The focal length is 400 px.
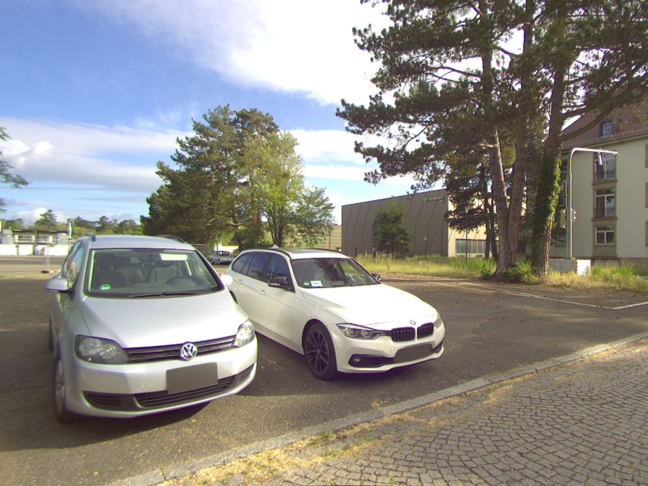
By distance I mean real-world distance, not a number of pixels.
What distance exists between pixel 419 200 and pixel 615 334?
54.8m

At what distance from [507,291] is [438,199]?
46732 mm

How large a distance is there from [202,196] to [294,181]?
10.1 meters

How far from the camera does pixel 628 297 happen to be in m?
11.2

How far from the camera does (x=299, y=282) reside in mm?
5459

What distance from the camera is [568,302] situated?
1013 cm

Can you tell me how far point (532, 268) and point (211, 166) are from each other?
42.7m

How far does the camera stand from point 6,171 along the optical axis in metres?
12.3

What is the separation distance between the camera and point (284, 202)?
47447mm

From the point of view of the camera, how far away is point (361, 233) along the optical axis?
240 ft

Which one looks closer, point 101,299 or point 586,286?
point 101,299

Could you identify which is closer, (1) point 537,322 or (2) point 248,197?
(1) point 537,322

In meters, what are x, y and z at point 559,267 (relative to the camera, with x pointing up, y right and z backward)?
(-1.11, 11.05, -18.06)

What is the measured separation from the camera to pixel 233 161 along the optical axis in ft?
159

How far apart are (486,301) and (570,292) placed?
4.06 m

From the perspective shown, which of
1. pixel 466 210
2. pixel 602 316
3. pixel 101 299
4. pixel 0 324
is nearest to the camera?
pixel 101 299

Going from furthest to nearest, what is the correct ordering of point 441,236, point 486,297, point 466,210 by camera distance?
point 441,236, point 466,210, point 486,297

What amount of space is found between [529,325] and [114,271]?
23.0 feet

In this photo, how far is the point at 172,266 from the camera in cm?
566

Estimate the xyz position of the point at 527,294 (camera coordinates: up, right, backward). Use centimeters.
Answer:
(-149, 614, -1163)

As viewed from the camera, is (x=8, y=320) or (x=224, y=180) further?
(x=224, y=180)

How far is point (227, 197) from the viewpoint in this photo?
42.5m

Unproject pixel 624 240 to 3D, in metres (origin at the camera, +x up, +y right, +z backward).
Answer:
(0.23, 28.75, -36.49)
